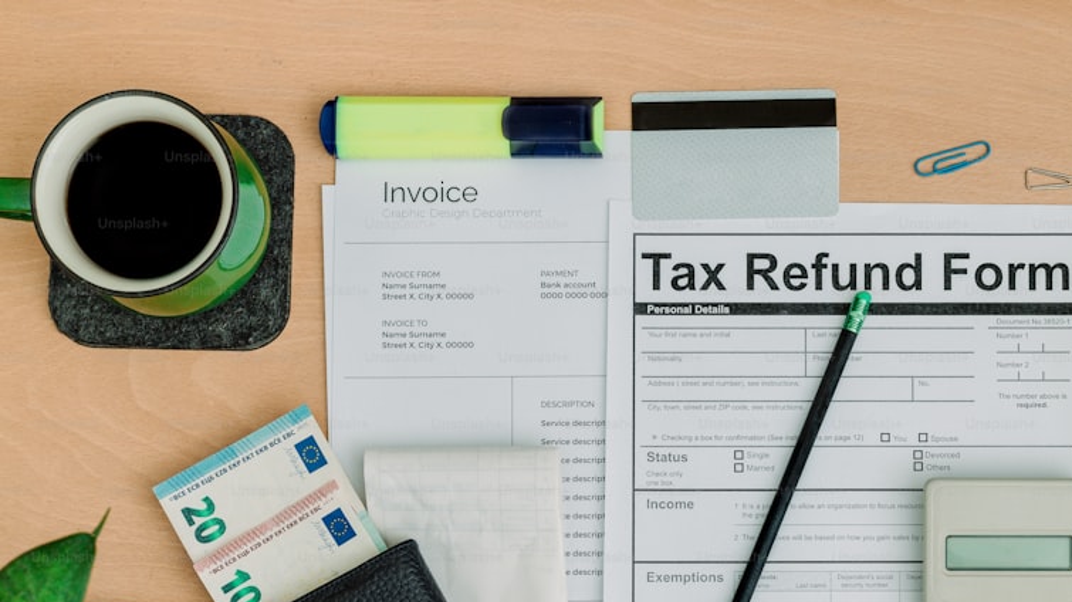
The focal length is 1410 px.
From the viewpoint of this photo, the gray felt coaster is fifty-nine centimetres away.
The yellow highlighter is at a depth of fifty-eight centimetres.
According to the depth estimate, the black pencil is fifty-eight centimetres from the camera.
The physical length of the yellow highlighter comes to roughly twelve centimetres.
